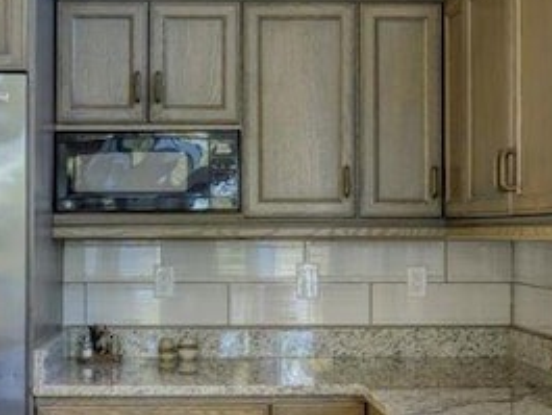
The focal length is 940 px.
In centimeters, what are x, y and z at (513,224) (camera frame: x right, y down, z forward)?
(63, 4, 252)

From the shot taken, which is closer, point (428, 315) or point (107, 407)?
point (107, 407)

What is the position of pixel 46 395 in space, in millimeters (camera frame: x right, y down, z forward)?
(-685, 560, 2754)

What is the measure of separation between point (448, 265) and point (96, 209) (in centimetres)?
131

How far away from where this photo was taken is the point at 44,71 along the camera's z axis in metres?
2.96

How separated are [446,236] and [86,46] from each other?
136 centimetres

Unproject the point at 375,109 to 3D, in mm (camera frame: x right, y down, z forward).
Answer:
(333, -329, 3171)

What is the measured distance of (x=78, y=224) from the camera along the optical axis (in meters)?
3.07

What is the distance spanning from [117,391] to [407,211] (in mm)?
1132

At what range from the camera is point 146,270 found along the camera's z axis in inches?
133

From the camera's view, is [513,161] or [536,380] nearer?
[513,161]

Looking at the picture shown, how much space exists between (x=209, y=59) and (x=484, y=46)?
909 millimetres

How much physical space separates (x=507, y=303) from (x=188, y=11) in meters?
1.56

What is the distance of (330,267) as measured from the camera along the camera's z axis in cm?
344

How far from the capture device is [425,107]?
317 centimetres

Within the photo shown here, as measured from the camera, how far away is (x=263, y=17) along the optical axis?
3.14 meters

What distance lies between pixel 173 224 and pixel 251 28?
0.70 metres

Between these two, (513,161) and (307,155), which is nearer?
(513,161)

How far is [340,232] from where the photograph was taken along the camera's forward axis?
10.3 ft

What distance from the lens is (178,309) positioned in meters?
3.38

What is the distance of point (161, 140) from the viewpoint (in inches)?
121
